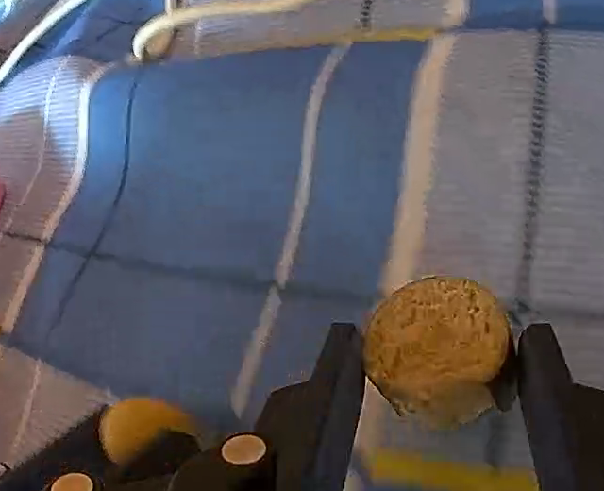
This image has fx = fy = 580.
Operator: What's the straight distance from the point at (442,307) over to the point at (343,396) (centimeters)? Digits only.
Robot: 2.6
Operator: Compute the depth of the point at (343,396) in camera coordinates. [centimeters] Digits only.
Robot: 10.3
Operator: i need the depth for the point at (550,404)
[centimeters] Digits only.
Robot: 8.8
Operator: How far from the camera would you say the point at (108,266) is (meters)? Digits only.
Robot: 0.230
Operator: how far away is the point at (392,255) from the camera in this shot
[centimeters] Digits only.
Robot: 17.5
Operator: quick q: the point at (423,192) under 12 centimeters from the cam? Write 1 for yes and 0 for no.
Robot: 0
